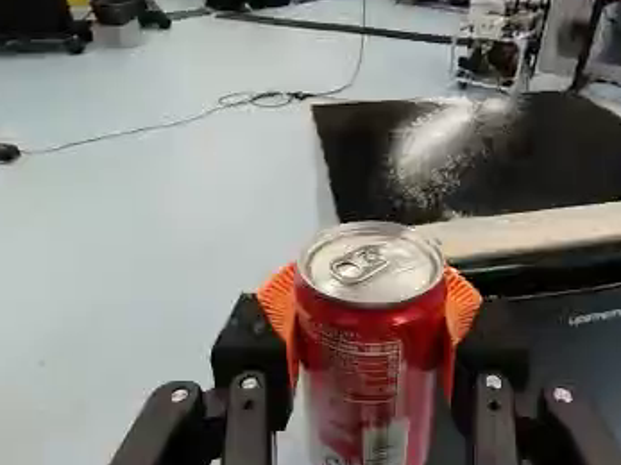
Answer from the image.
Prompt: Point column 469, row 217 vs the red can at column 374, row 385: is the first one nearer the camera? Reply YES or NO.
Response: NO.

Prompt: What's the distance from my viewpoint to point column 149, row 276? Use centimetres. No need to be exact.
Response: 152

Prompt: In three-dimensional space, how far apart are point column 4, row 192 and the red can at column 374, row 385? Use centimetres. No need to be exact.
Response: 231

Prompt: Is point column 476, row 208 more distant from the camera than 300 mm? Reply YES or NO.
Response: YES.

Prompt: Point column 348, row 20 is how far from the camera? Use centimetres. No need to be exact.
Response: 472

